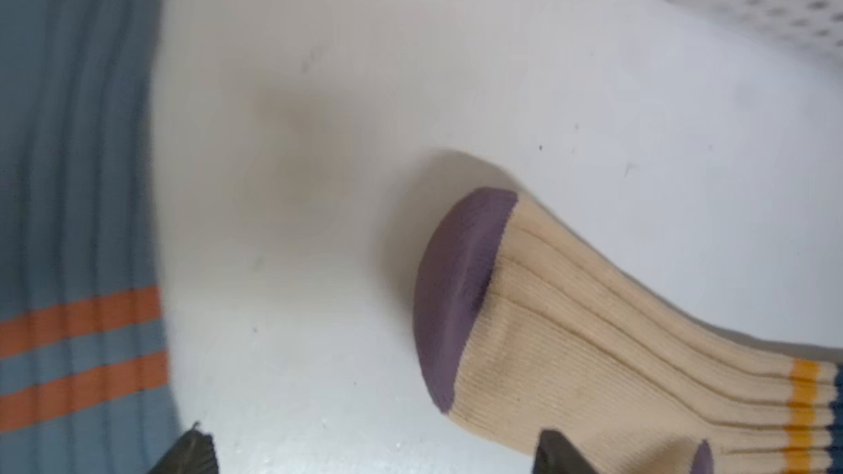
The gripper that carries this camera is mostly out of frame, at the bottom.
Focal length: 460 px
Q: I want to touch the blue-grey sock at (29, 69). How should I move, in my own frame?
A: 0.10 meters left, 0.06 meters up and 0.08 meters forward
